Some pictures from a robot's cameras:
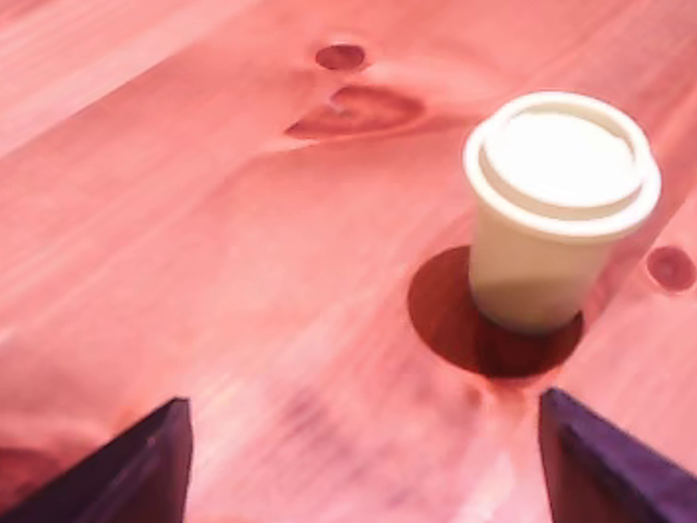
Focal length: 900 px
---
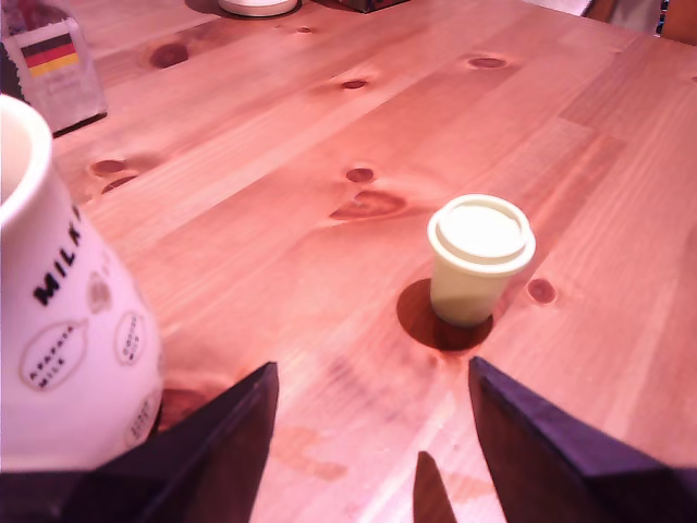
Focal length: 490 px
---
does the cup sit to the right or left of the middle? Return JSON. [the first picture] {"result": "right"}
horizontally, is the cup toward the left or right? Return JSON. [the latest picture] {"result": "right"}
